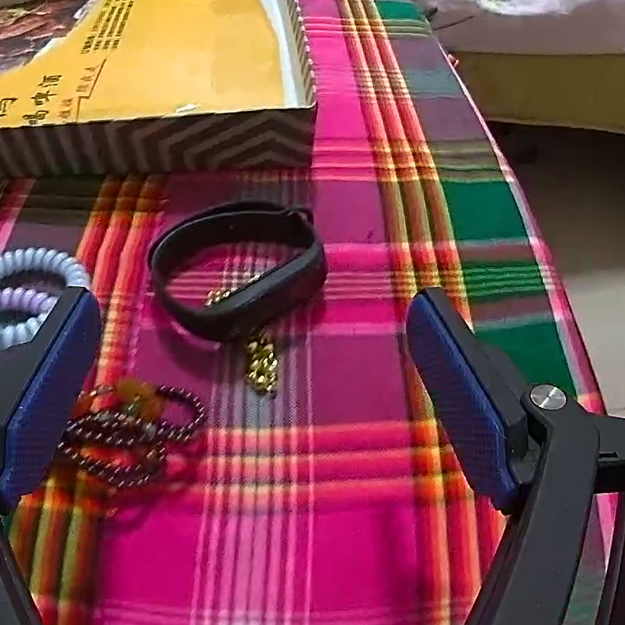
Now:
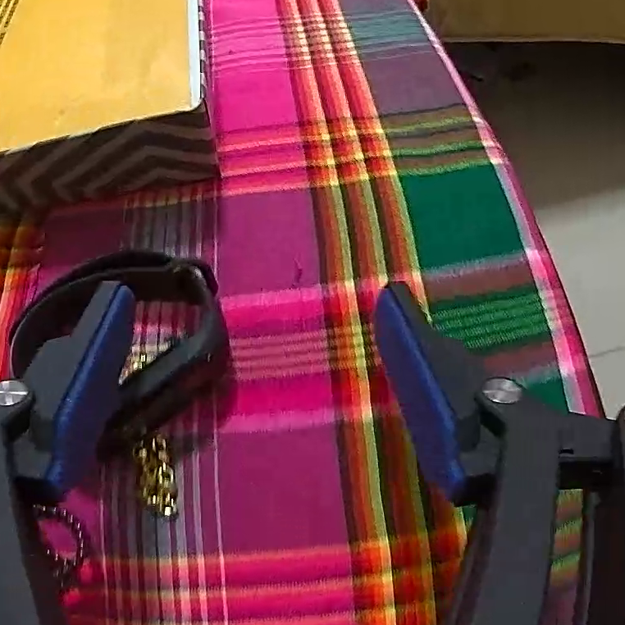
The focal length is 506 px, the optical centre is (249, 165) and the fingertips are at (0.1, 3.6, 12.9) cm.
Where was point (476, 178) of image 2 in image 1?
[495, 188]
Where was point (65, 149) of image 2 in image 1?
[207, 123]
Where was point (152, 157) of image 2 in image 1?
[271, 140]
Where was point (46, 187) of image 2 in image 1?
[177, 153]
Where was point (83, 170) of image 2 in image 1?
[214, 142]
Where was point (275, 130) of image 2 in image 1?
[350, 140]
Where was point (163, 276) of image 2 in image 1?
[279, 218]
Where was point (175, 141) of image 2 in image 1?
[290, 131]
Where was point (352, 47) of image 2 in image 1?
[406, 92]
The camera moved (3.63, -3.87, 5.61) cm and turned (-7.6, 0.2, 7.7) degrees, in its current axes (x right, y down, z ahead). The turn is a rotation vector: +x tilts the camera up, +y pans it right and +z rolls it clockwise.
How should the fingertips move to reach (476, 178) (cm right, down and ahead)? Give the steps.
Match in image 1: (495, 188)
Lens distortion: large, but it has little effect on this depth
Corrected for the turn = (495, 188) rotated by (7.6, -0.2, -7.7) degrees = (491, 88)
Parallax in y = 88 - 178 = -90 px
Pixels from centre = 88 - 165 = -77 px
Depth = (focal length * move down - pixels from centre * move ahead) / parallax = (506 * (-3.87) - (-77) * 5.61) / (-90) = (-1958.22 - (-431.97)) / (-90) = -1526.25 / (-90) = 17.0 cm
Right of the camera: about 8.2 cm
Down from the camera: about 0.5 cm
Offset = (right, down, depth) - fingertips = (8.2, 0.5, 17.0) - (0.1, 3.6, 12.9) = (8.1, -3.1, 4.1) cm
Between the fingers? no
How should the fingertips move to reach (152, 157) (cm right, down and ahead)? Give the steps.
Match in image 1: (271, 140)
Lens distortion: small
Corrected for the turn = (271, 140) rotated by (7.6, -0.2, -7.7) degrees = (261, 69)
Parallax in x = 261 - 152 = 109 px
Pixels from centre = 261 - 249 = 12 px
Depth = (focal length * move right - pixels from centre * move ahead) / parallax = (506 * 3.63 - 12 * 5.61) / 109 = (1836.78 - 67.32) / 109 = 1769.46 / 109 = 16.2 cm
Right of the camera = (x - centre x) * depth / focal length = (152 - 249) * 16.2 / 506 = -3.1 cm
Down from the camera = (y - centre y) * depth / focal length = (157 - 165) * 16.2 / 506 = -0.3 cm
Offset = (right, down, depth) - fingertips = (-3.1, -0.3, 16.2) - (0.1, 3.6, 12.9) = (-3.2, -3.9, 3.3) cm
Between the fingers? no
